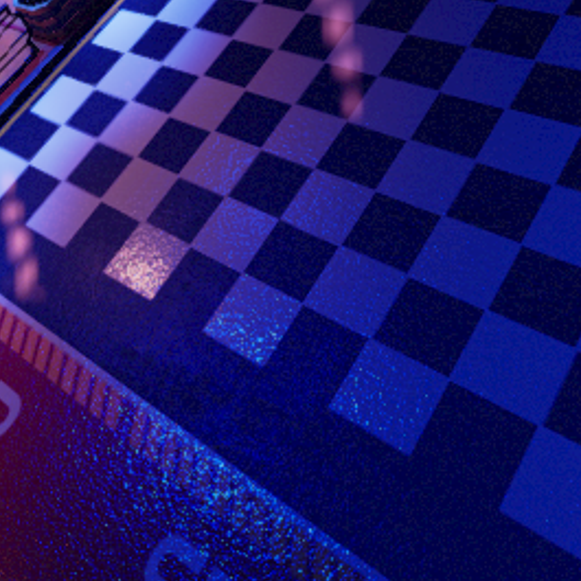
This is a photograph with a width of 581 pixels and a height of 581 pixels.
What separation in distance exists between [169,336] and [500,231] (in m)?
4.19

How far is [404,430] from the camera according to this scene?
26.6 ft

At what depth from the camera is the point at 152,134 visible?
10.8m

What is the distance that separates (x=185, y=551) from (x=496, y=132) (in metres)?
6.26

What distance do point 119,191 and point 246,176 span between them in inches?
79.5

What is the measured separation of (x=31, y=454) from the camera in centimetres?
879

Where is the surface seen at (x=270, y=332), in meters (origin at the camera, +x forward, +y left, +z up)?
(8.89, 0.30, -0.43)

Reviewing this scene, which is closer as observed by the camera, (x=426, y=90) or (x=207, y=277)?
(x=207, y=277)

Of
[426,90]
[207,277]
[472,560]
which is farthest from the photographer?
[426,90]

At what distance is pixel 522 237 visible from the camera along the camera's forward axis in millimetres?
8776

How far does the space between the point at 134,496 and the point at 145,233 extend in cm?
350

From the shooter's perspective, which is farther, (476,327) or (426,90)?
(426,90)

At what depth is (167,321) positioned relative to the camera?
30.3ft

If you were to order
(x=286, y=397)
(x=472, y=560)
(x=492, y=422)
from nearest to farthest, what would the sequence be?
(x=472, y=560)
(x=492, y=422)
(x=286, y=397)

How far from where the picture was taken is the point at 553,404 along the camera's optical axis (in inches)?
313

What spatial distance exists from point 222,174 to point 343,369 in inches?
133

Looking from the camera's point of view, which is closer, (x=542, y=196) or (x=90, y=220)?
(x=542, y=196)

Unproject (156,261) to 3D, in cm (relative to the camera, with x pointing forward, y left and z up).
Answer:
(969, 189, 43)

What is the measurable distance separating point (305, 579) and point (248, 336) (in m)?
2.60

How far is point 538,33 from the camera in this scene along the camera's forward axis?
10.1m

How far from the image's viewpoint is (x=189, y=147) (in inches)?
414

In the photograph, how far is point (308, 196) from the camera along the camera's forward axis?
966 centimetres

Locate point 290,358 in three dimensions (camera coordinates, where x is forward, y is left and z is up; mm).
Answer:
(8683, 73, -715)
